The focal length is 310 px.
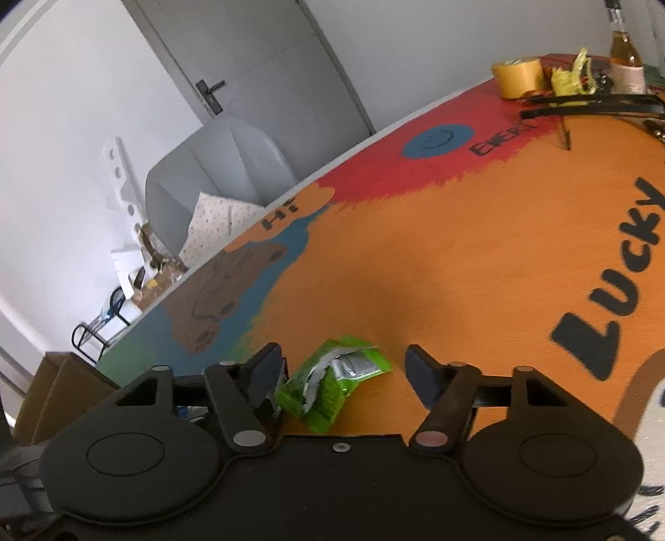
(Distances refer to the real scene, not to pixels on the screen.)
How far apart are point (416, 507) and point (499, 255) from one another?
18.2cm

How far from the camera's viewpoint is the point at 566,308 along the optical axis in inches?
5.46

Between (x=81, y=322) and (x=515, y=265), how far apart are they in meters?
2.532

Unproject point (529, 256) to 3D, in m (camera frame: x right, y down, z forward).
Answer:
(0.121, -0.012, 0.174)

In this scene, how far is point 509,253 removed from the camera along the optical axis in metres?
0.185

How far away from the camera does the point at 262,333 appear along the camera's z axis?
0.813ft

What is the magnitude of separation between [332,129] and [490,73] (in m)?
1.208

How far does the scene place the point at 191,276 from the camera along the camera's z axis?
41.0 centimetres

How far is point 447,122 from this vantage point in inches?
14.81

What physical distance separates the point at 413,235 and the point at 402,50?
124.5 cm

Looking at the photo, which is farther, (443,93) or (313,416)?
(443,93)

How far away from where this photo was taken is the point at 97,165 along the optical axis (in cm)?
131.7

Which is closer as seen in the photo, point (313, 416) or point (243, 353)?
point (313, 416)

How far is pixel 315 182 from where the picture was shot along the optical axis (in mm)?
423

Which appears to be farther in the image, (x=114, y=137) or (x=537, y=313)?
(x=114, y=137)

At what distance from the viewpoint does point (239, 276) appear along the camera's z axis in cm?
33.6

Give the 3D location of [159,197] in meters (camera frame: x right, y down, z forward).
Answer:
(-0.585, -0.248, 0.857)
